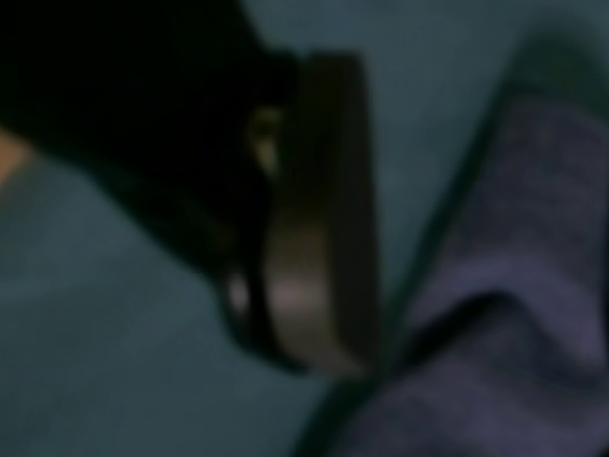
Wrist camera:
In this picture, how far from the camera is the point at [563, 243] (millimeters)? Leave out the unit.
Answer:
182
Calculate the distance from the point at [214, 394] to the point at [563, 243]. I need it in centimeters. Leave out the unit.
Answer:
9.2
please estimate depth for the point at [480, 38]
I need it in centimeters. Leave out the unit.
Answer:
20.7
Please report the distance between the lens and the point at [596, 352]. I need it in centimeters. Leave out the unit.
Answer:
18.2
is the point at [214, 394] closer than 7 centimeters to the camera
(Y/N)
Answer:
N
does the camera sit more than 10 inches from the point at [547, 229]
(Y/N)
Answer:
N
